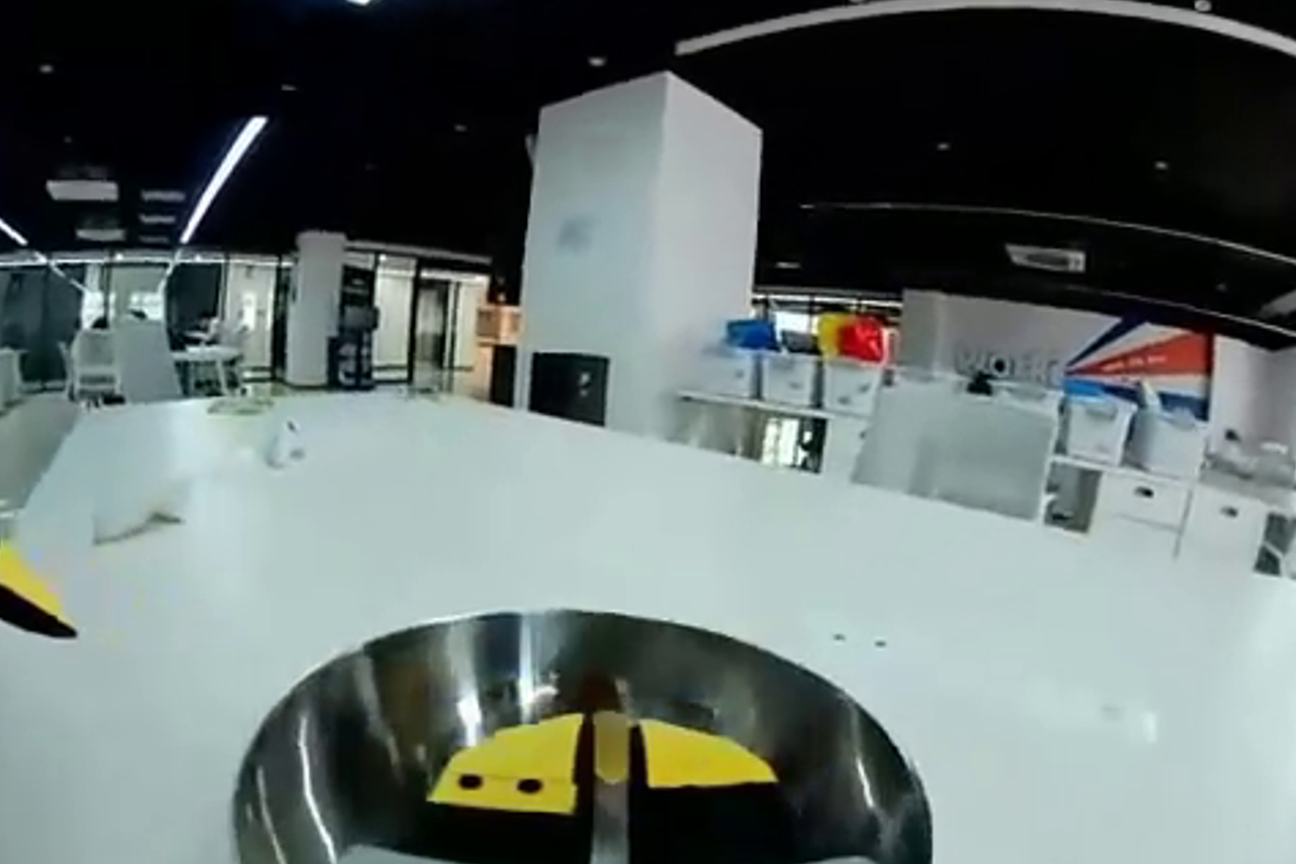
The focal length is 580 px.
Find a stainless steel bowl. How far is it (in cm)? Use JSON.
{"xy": [354, 747], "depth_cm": 16.7}
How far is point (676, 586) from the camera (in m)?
0.50
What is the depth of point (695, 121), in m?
2.87
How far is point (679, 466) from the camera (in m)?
1.03
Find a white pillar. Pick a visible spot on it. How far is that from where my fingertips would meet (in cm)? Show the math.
Where the fingertips would meet: at (657, 680), depth ≈ 12.8 cm
White pillar: at (646, 168), depth ≈ 276.0 cm
Forward = object depth - fingertip depth = 276.0 - 12.8 = 263.2 cm
Right of the fingertips ≈ 18.0 cm
Down from the fingertips ≈ -150.0 cm
Total distance = √(forward² + right² + down²) = √(263.2² + 18.0² + (-150.0)²) = 303.5 cm
